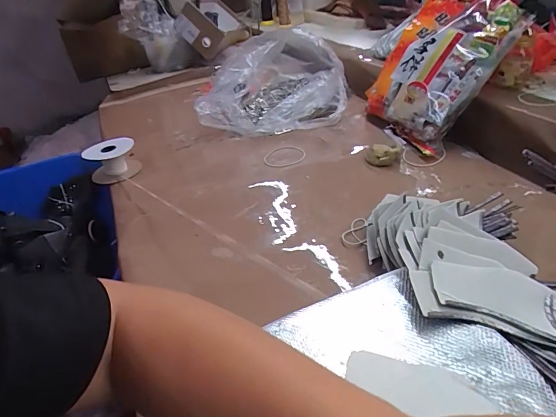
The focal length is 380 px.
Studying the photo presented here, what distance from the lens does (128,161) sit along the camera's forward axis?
0.799 metres

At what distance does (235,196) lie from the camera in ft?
2.126

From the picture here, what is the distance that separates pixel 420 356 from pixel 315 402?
16.0 cm

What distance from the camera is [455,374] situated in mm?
319

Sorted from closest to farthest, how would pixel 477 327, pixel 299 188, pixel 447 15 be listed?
pixel 477 327 < pixel 299 188 < pixel 447 15

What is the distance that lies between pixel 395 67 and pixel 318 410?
0.671 metres

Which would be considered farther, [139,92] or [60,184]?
[139,92]

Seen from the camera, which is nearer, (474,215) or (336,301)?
(336,301)

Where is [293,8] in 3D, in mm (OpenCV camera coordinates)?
(52, -653, 1241)

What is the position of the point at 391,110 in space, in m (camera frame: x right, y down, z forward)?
(0.216, -0.187, 0.723)

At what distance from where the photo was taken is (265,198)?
61.1 centimetres

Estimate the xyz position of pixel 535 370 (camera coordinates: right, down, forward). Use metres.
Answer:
(0.214, 0.134, 0.315)

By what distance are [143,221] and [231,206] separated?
149 millimetres

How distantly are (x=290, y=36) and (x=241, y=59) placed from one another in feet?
0.384

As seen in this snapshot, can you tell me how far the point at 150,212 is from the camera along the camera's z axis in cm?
62.0

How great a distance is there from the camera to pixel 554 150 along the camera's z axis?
0.574 m

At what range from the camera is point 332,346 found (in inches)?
13.34

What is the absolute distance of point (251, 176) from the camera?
0.686 metres

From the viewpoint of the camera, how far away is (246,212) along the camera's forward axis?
1.932ft

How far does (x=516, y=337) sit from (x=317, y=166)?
0.424 m

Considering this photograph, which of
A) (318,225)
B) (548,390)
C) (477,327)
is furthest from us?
(318,225)

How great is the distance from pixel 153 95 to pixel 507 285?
3.285ft

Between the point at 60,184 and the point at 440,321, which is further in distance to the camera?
the point at 60,184
